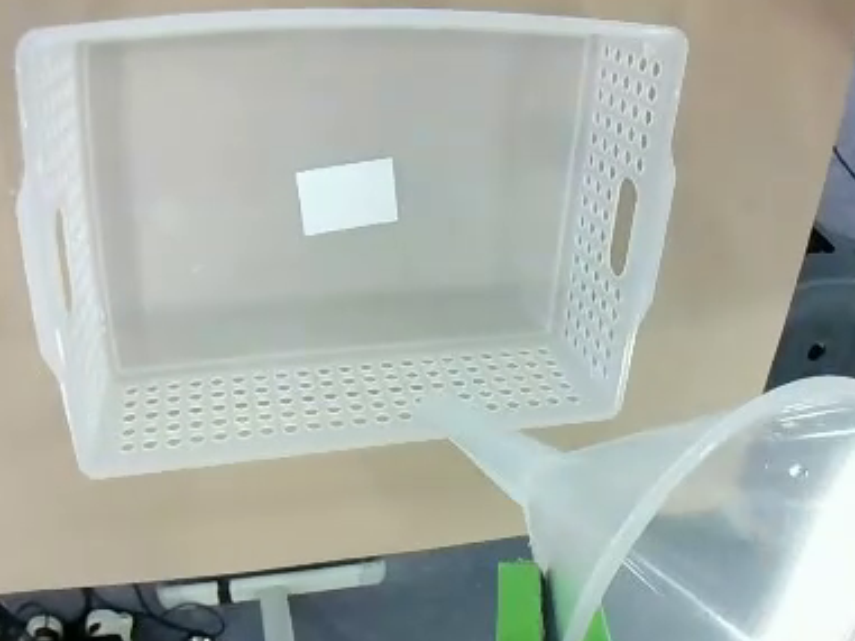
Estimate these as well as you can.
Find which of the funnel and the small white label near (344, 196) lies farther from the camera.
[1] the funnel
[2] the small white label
2
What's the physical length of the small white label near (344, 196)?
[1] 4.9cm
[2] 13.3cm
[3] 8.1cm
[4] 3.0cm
1
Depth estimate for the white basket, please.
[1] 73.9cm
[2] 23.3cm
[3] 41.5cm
3
